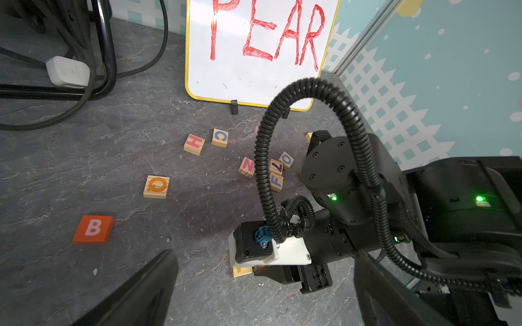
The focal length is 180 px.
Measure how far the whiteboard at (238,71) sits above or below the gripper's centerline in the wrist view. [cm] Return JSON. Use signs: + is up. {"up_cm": 6.5}
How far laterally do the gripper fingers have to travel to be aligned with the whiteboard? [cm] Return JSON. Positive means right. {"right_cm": -5.4}
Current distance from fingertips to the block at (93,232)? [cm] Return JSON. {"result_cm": 24.5}
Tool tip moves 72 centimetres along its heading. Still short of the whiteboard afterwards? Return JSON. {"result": false}
